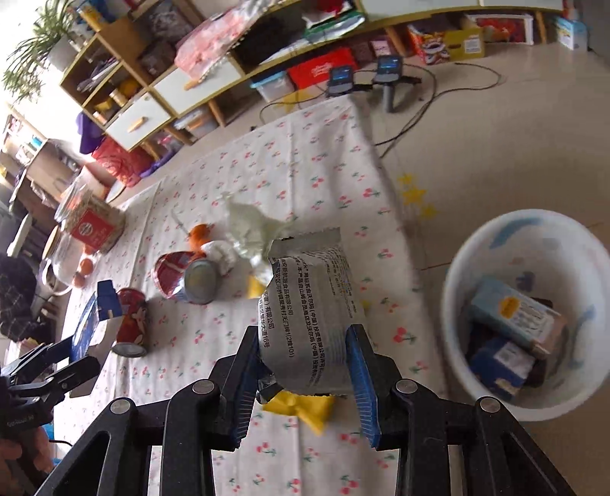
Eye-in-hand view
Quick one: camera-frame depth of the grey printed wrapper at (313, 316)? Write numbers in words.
four inches

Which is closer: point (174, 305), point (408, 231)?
point (408, 231)

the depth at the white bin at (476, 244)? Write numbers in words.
eight inches

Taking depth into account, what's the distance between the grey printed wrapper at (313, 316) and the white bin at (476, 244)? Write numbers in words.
seven inches

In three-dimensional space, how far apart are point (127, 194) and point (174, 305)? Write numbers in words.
sixty-two inches

